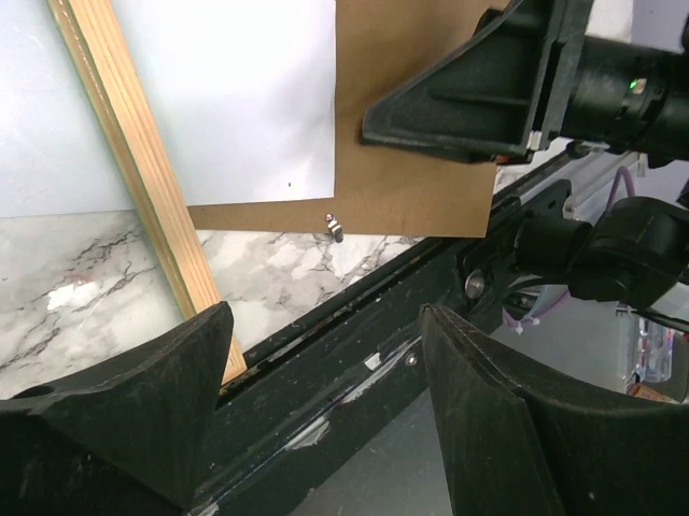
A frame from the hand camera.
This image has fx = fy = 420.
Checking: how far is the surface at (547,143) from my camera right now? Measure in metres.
0.219 m
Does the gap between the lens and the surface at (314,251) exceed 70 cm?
nope
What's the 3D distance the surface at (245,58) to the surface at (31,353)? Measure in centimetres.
18.8 cm
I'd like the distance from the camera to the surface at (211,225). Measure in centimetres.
24.3 cm
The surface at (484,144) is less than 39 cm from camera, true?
yep
